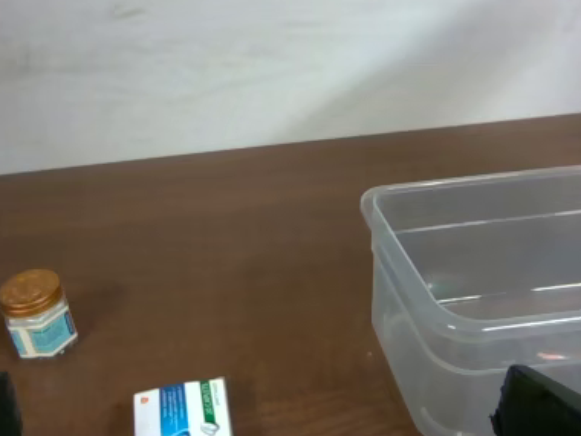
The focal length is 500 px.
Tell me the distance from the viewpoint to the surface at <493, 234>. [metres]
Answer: 0.329 metres
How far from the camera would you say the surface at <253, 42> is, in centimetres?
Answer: 57.9 centimetres
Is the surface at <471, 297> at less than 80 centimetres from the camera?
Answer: Yes
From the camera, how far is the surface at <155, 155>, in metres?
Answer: 0.619 metres
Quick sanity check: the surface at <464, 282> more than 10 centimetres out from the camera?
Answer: Yes
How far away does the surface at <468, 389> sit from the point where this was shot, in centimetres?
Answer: 23.2 centimetres
